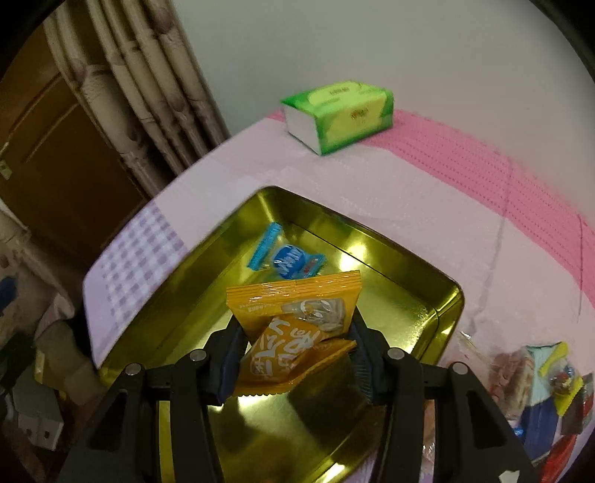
foreground pick, the orange snack packet seen at column 293, row 319 vs the spot at column 373, row 317 - the orange snack packet seen at column 293, row 319
the green tissue box seen at column 338, row 115 distance from lens - 23.5 cm
farther object (the blue candy packet seen at column 288, row 258 | the gold metal tray seen at column 375, row 236) - the blue candy packet
the gold metal tray seen at column 375, row 236 ↔ the blue candy packet seen at column 288, row 258 distance - 6.7 cm
closer: the spot at column 145, row 194 or the spot at column 311, row 191 - the spot at column 311, row 191
depth at the spot at column 359, row 336 - 9.0 cm
the spot at column 318, row 360 z-depth - 9.4 cm
